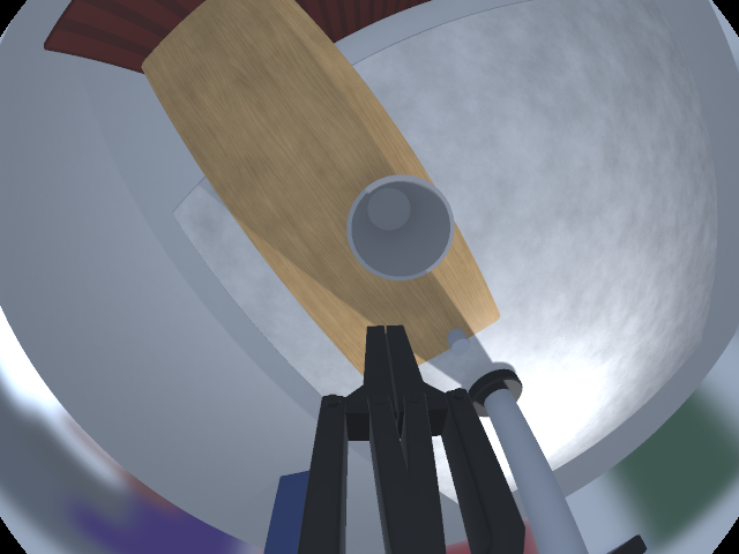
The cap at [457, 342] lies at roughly 0.314 meters from the camera.
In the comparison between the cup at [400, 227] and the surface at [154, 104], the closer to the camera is the cup at [400, 227].
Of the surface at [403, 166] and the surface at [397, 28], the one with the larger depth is the surface at [397, 28].
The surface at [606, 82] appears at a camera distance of 0.208 meters.
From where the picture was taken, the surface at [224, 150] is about 0.252 meters away.
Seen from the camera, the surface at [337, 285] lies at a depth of 0.312 meters.
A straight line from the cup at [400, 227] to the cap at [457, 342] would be 0.154 meters long.
